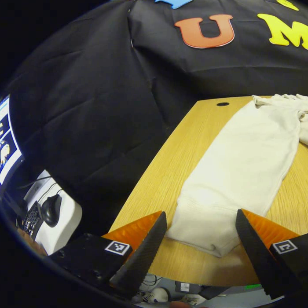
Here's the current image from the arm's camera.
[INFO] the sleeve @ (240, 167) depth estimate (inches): 6.7
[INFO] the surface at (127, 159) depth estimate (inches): 28.4
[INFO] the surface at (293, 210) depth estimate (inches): 3.2
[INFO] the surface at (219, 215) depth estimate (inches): 4.8
